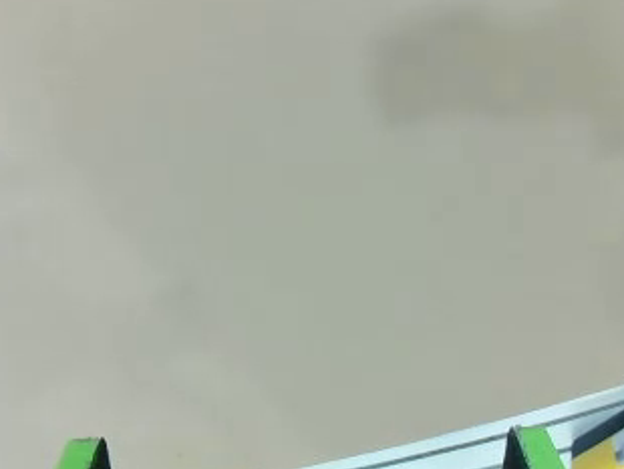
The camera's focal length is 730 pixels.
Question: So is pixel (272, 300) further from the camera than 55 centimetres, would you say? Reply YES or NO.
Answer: NO

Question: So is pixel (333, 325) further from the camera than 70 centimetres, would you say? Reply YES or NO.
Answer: NO

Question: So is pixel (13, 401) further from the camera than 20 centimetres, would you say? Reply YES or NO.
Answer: YES

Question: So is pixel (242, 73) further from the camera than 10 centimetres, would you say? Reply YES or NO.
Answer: YES

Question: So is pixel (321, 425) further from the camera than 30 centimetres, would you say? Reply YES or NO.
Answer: YES

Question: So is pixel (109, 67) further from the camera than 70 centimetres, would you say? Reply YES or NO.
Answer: NO

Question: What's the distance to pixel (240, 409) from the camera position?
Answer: Pixel (240, 409) lies at roughly 40.3 centimetres from the camera.

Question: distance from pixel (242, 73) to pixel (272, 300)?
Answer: Measured point to point, pixel (242, 73) and pixel (272, 300) are 11.5 centimetres apart.

